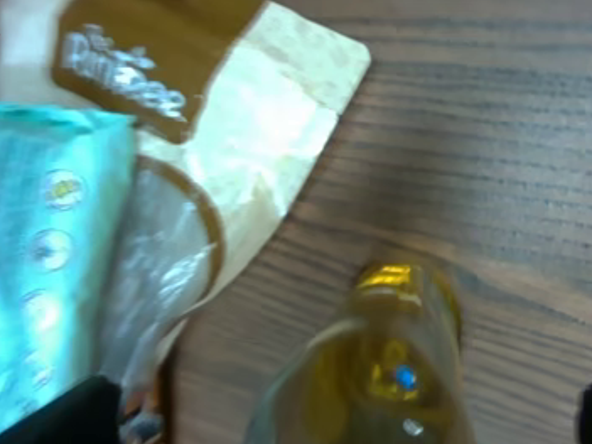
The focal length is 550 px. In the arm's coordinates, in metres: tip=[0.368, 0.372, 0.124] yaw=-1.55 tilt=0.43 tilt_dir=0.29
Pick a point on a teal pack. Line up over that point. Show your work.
Teal pack: pixel (34, 161)
Spot straight below the gripper: (403, 290)
Error right in the picture: about -0.114 m
Error up in the picture: about 0.047 m
Picture right, in the arm's axes = (cos(yaw), sin(yaw)) = (cos(-1.55), sin(-1.55)) = (0.021, -1.000)
Picture up, in the arm's axes = (-sin(yaw), cos(yaw)) = (1.000, 0.021)
Move = error right * picture right + error up * picture up = -0.114 * (0.021, -1.000) + 0.047 * (1.000, 0.021) = (0.045, 0.115) m
Goal = tip + move = (0.368, 0.372) + (0.045, 0.115) = (0.413, 0.487) m
Length of the move = sqrt(0.045^2 + 0.115^2) = 0.123 m
Lined up before moving (within 0.02 m)? 0.123 >= 0.02, so no
